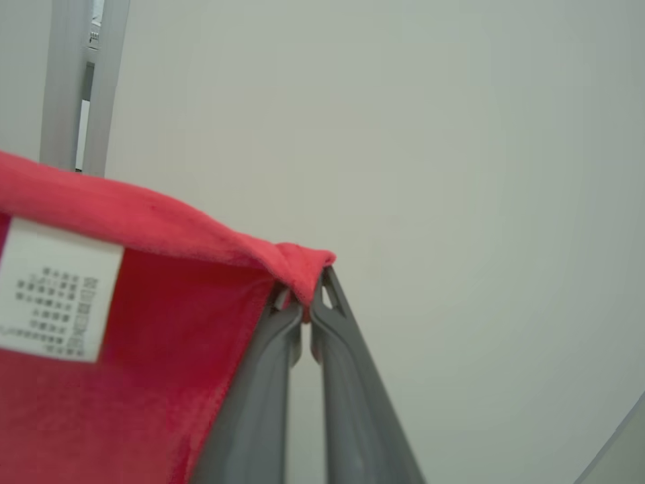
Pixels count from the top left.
- How far back from the lens is the surface at <553, 456>?
(1) 644 mm
(2) 159 mm
(3) 320 mm
- (1)
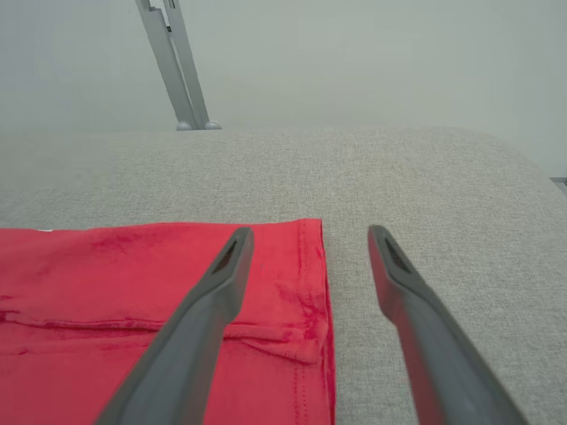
- How far back from the lens is the red hem located at <310, 278>?
(1) 179 mm
(2) 116 mm
- (1)
